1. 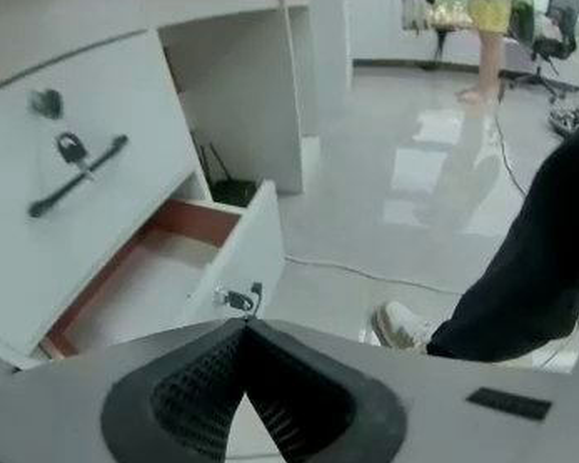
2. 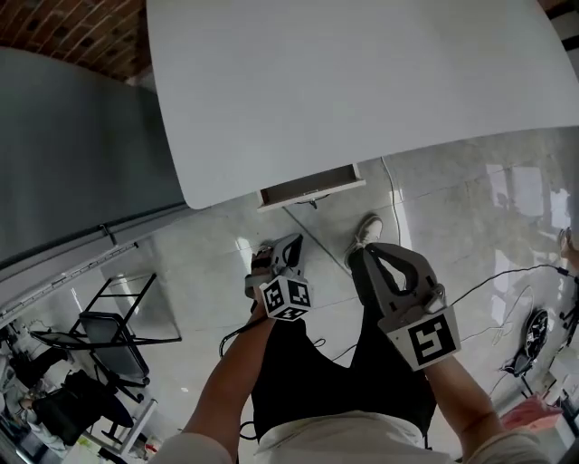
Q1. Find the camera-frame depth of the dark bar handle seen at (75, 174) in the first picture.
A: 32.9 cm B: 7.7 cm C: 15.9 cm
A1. C

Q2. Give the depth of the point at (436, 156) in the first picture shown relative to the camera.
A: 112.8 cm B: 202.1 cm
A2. A

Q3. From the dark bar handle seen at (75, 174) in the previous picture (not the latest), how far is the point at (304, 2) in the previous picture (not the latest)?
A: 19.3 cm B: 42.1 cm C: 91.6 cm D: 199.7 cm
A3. C

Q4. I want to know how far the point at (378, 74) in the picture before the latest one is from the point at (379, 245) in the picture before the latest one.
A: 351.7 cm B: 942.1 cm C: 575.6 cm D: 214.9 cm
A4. D

